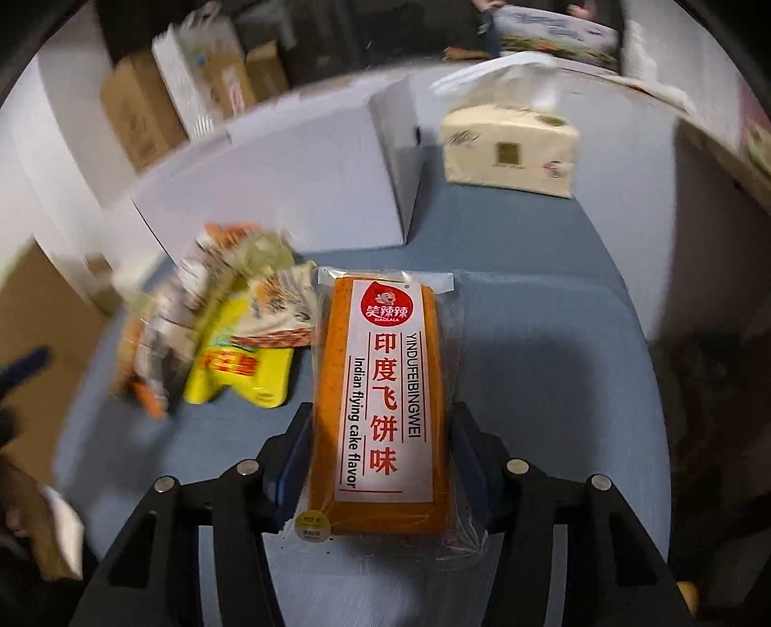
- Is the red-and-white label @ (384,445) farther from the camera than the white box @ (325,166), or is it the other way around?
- The white box.
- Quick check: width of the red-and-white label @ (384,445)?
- 3.3 centimetres.
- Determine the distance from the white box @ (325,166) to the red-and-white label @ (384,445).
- 17.9 centimetres.
